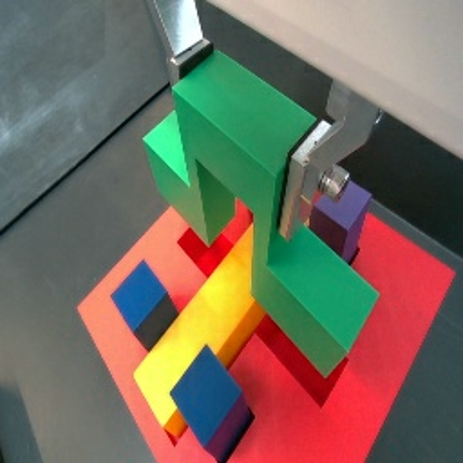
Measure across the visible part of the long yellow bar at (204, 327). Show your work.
Actual size ≈ 4.8 cm
Opposite edges: (181, 311), (237, 350)
Size in the image = √((237 - 181)² + (350 - 311)²) = 68 px
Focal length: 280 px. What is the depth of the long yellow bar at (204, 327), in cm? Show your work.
Depth = focal length · actual size / size in the image = 280 · 4.8 / 68 = 19.8 cm
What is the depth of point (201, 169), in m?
0.165
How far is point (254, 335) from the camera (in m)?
0.223
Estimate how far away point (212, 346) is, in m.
0.196
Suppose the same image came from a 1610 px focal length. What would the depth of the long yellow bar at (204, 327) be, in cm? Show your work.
Depth = focal length · actual size / size in the image = 1610 · 4.8 / 68 = 113.6 cm
